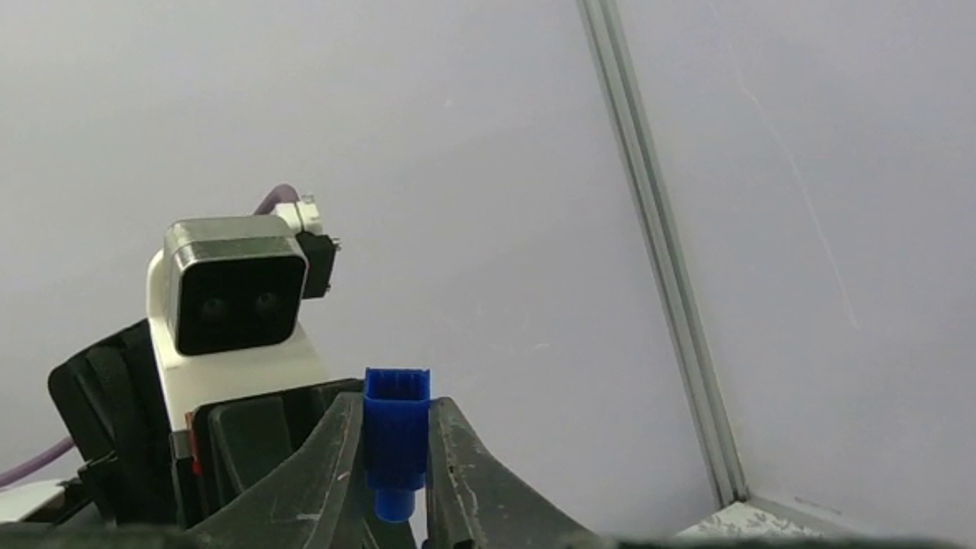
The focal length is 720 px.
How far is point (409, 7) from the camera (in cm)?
80.5
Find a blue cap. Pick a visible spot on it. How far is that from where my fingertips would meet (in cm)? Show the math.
Where the fingertips would meet: pixel (396, 413), depth ≈ 14.9 cm
Blue cap: pixel (394, 434), depth ≈ 14.1 cm
Forward = object depth - fingertip depth = 14.1 - 14.9 = -0.8 cm
Right of the fingertips ≈ 0.0 cm
Down from the fingertips ≈ 0.3 cm
Distance = √(forward² + right² + down²) = √((-0.8)² + 0.0² + 0.3²) = 0.9 cm
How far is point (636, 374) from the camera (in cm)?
91.1
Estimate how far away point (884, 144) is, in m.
0.608
